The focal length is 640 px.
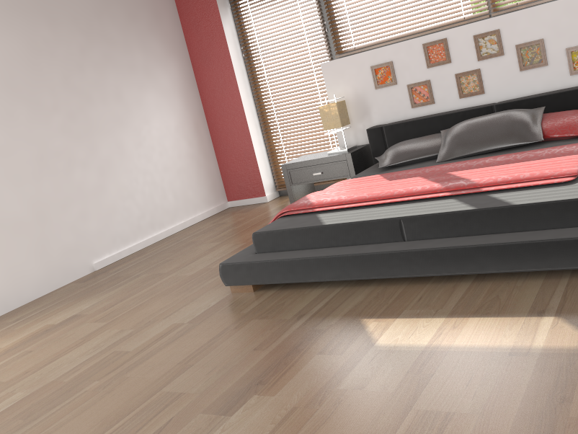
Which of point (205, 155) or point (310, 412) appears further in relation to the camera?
point (205, 155)

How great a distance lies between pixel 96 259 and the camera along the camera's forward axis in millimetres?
5262

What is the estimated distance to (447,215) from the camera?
3.03 meters

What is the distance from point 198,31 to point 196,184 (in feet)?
5.04

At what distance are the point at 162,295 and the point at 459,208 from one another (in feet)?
6.35

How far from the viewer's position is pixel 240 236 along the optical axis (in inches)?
204

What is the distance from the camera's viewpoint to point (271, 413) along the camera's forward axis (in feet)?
7.22

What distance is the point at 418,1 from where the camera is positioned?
533 cm

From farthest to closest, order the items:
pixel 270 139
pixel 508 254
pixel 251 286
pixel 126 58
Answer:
1. pixel 270 139
2. pixel 126 58
3. pixel 251 286
4. pixel 508 254

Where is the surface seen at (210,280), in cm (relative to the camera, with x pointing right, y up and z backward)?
(-50, -41, -407)

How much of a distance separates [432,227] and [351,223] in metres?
0.43

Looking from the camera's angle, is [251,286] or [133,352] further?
[251,286]

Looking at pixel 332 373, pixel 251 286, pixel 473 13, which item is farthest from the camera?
pixel 473 13

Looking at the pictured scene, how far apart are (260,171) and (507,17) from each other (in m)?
2.77

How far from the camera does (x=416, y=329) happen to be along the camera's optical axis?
258cm

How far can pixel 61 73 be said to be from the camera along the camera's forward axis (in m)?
5.14

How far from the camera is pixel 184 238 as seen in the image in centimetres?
568

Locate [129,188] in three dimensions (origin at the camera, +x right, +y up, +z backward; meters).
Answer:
(-1.41, 0.25, -5.64)

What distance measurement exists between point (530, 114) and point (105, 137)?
3404mm

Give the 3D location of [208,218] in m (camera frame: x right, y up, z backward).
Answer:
(-0.80, -0.02, -6.39)

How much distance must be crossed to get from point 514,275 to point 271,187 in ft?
12.9

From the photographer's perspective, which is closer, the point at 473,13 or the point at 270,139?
the point at 473,13

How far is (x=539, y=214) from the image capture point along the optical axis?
281 centimetres
